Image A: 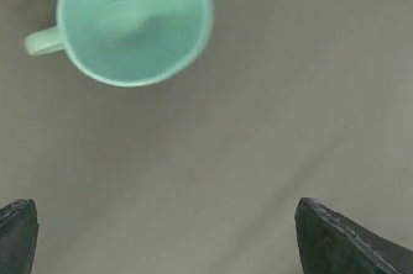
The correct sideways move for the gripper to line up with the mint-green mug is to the left.
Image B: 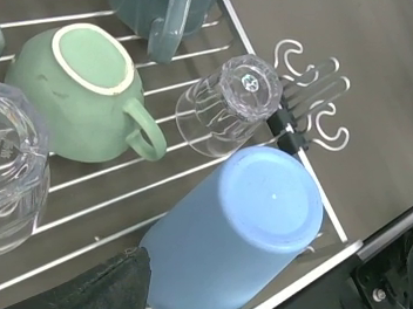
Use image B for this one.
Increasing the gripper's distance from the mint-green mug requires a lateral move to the right.
